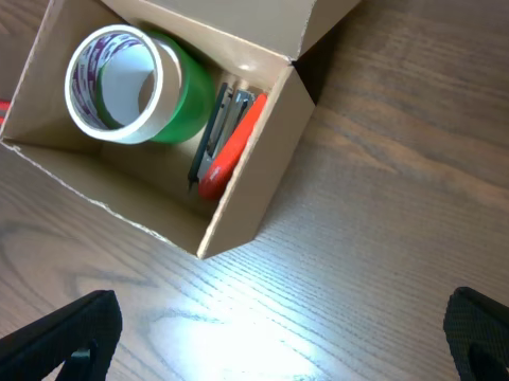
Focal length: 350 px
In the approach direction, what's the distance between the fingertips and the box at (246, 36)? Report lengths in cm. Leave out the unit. 15.6
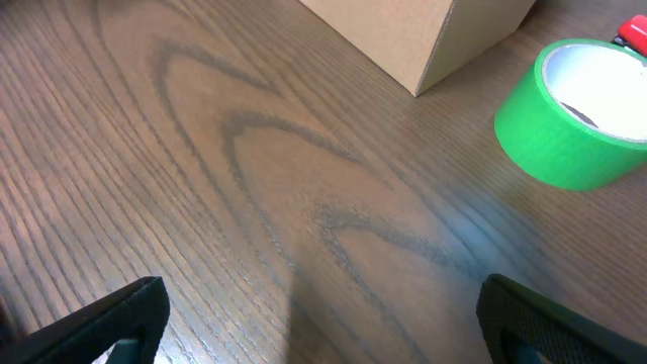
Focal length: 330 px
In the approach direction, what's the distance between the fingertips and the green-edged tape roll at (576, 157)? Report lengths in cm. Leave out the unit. 11.0
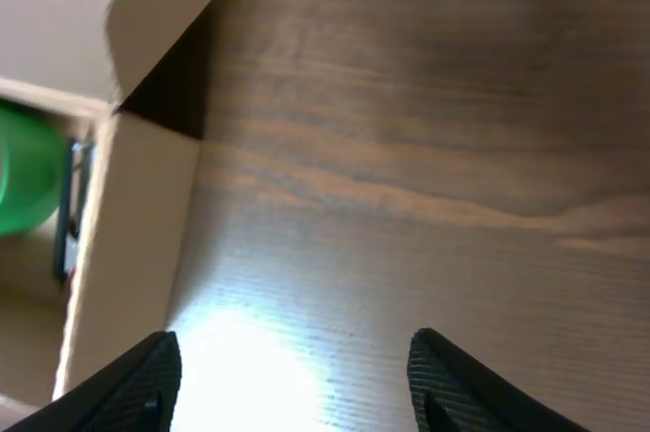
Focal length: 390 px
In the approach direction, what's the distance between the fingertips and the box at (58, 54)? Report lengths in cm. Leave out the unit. 9.0
